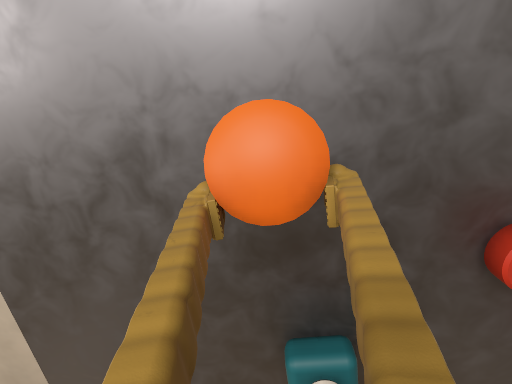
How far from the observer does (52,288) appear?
46.4 cm

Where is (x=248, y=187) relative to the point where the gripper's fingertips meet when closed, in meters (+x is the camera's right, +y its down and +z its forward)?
(-0.019, -0.008, -0.045)

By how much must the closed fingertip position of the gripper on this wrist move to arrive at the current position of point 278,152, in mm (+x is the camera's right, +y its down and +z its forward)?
(1, -31, -48)

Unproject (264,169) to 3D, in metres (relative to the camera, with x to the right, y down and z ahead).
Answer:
(0.006, -0.015, 0.187)

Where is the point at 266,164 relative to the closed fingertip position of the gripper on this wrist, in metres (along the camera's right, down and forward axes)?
(-0.007, -0.023, -0.047)

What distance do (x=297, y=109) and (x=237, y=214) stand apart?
0.085m

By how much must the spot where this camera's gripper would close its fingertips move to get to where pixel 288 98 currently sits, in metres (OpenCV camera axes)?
(0.027, -0.121, 0.113)

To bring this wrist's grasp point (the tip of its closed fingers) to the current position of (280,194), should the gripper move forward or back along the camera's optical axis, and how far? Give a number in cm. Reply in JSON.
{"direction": "back", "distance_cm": 4.7}

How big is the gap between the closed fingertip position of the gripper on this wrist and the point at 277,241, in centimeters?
19.2

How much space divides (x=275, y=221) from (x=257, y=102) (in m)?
0.085

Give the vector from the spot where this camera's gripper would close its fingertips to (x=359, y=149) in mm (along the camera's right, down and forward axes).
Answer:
(121, -60, 128)

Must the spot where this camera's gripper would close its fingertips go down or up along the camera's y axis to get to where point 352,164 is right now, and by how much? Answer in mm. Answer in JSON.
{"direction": "up", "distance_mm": 41}

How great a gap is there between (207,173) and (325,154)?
84mm

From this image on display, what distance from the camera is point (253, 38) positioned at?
12.89 inches

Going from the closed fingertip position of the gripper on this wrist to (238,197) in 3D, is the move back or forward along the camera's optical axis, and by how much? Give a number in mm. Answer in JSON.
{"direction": "back", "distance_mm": 44}

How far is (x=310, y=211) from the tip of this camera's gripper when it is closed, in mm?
174

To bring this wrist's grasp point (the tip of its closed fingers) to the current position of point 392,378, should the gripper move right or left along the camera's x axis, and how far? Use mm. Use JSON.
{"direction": "right", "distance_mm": 17}

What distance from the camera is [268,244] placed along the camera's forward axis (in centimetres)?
41.4

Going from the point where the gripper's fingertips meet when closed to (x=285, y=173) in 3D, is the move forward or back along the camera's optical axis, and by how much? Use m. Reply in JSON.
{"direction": "back", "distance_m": 0.048}

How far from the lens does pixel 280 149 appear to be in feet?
0.608
